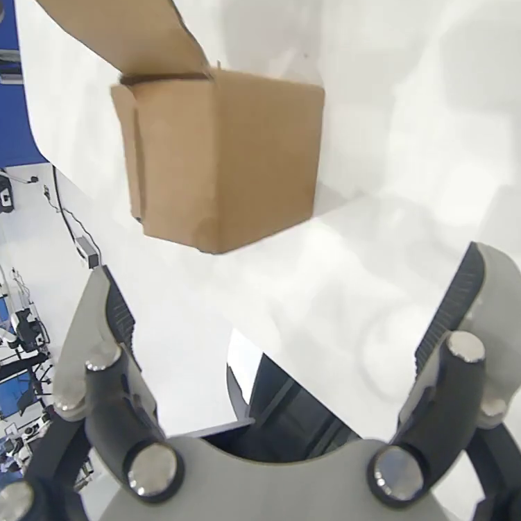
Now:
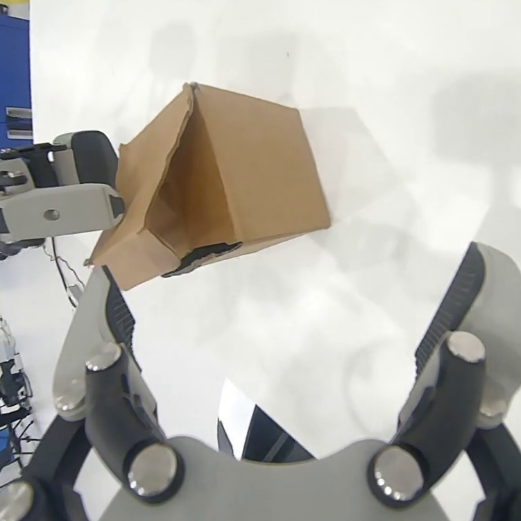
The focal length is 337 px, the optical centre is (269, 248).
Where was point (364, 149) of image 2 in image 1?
[393, 84]
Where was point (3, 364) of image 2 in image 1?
[19, 313]
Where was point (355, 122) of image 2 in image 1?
[384, 50]
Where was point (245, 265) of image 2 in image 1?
hidden
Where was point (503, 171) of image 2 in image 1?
out of view
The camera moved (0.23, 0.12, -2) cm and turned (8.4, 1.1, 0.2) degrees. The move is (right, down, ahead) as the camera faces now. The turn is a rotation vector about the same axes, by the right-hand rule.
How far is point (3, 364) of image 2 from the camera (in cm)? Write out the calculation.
Match in image 1: (19, 313)
Lens distortion: too large to triangulate
Depth: about 385.2 cm
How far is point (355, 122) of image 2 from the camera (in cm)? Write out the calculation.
Match in image 1: (384, 50)
Lens distortion: small
With the camera's turn undone = (384, 50) rotated by (-8.4, -1.1, -0.2) degrees = (369, 112)
Parallax in x = 369 - 355 = 14 px
Pixels from centre = 369 - 269 = 100 px
Depth = (focal length * move right - pixels from centre * move ahead) / parallax = (337 * 0.23 - 100 * (-2)) / 14 = (77.51 - (-200)) / 14 = 277.51 / 14 = 19.8 cm
